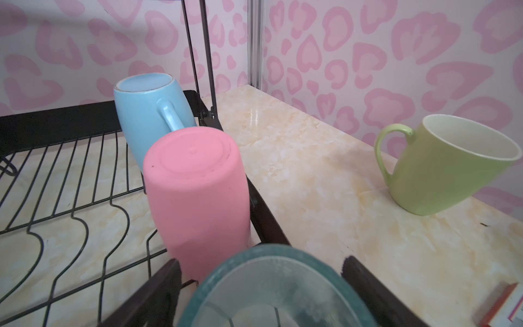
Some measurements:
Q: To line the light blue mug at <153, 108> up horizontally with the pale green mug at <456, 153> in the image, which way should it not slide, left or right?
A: Left.
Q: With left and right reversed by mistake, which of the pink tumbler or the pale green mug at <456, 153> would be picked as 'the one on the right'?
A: The pink tumbler.
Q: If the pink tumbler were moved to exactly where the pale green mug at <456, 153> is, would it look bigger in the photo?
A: No.
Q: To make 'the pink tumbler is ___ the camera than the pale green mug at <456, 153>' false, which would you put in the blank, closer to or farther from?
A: Farther from.
